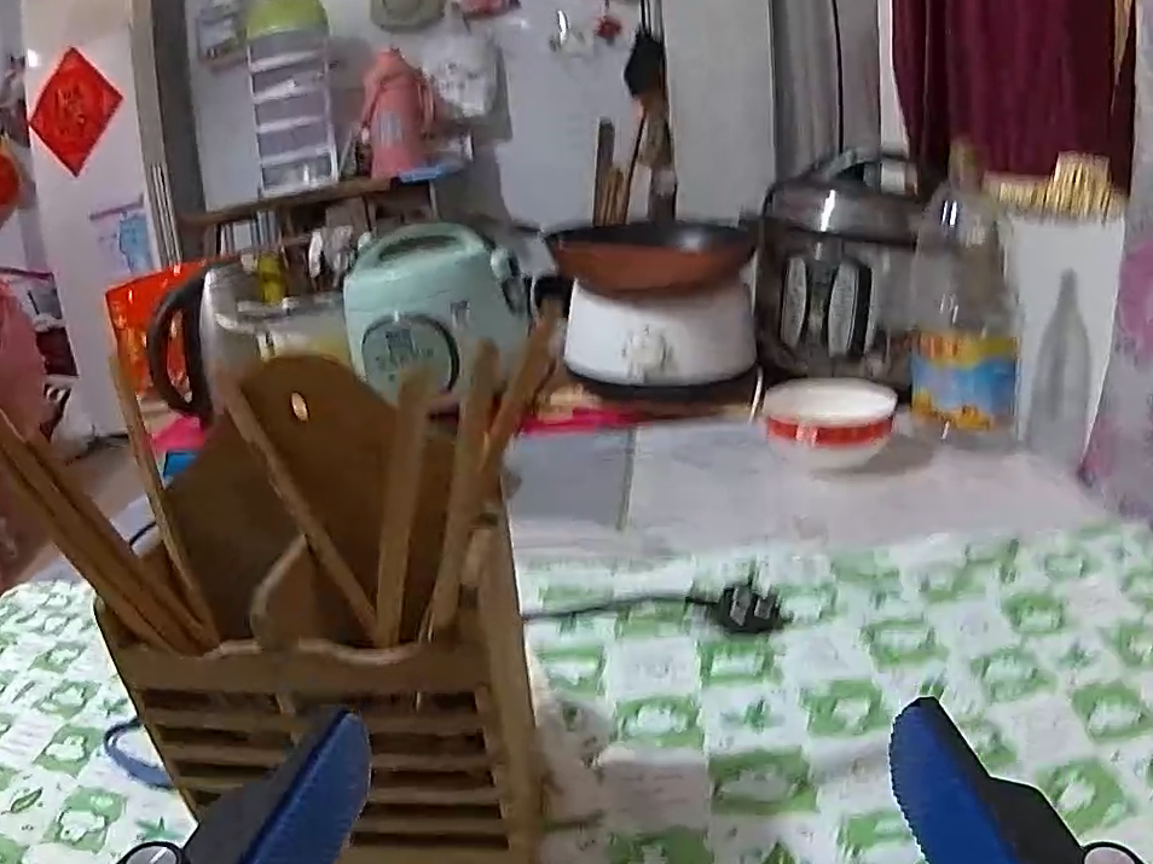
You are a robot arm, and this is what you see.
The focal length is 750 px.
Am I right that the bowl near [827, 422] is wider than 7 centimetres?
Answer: yes
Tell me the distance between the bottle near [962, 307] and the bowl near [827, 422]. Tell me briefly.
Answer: The estimated distance from the bowl near [827, 422] to the bottle near [962, 307] is 18.7 centimetres.
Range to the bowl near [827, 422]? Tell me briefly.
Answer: The bowl near [827, 422] is at a depth of 61.9 centimetres.
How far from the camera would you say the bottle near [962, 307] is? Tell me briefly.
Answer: In this image, the depth of the bottle near [962, 307] is roughly 63.6 centimetres.
